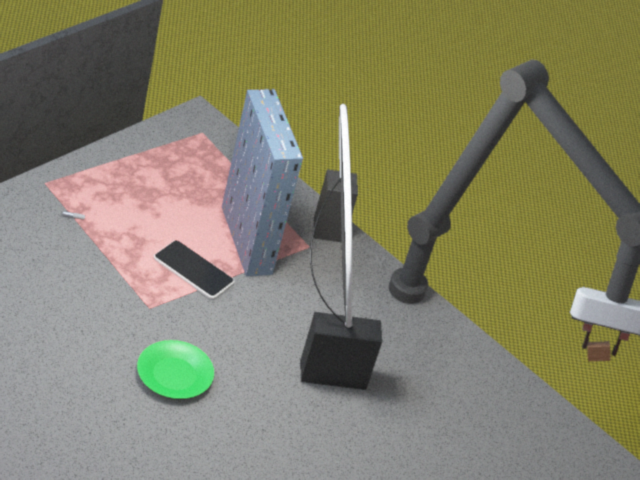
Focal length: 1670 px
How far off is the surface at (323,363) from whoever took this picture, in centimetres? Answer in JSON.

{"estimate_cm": 311}

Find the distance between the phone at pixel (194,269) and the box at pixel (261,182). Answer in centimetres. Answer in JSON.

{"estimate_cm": 24}

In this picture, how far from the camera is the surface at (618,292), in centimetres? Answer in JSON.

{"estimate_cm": 298}

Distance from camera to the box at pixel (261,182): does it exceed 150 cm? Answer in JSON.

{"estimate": true}

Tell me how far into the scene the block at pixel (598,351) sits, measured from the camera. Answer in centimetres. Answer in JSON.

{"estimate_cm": 304}

